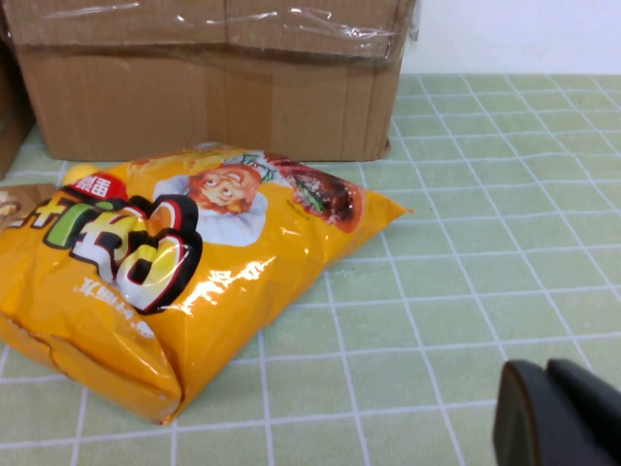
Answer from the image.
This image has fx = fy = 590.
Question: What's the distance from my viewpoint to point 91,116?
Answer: About 460 mm

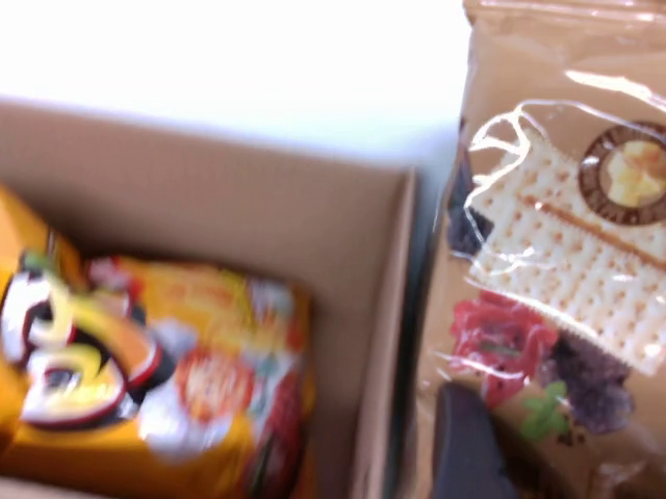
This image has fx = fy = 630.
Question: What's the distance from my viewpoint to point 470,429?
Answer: About 97 mm

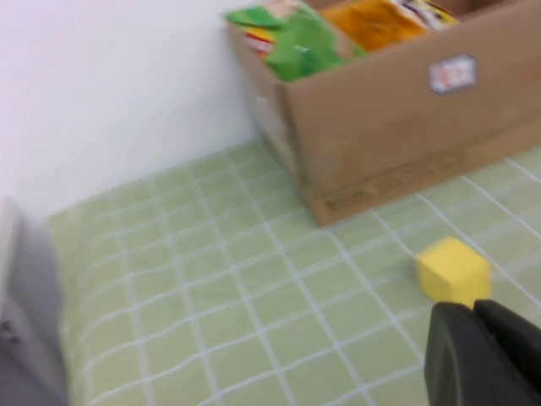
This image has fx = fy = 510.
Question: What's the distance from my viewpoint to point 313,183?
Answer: About 450 mm

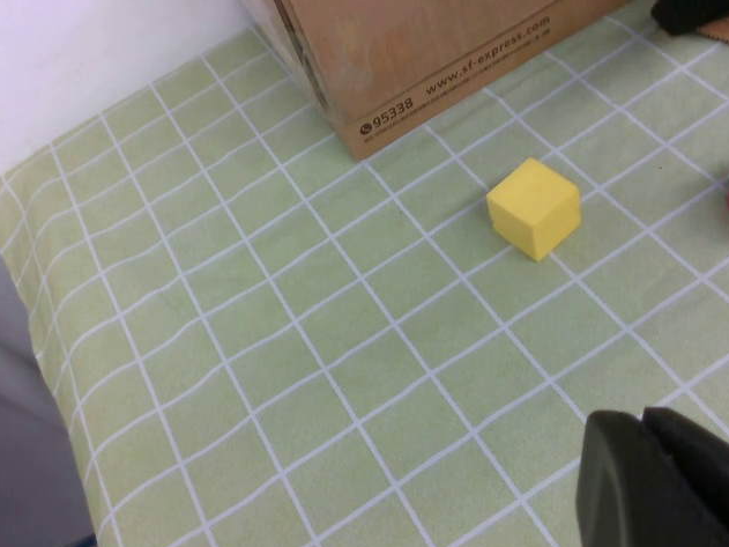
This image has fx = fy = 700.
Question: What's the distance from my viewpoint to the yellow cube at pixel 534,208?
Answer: About 382 mm

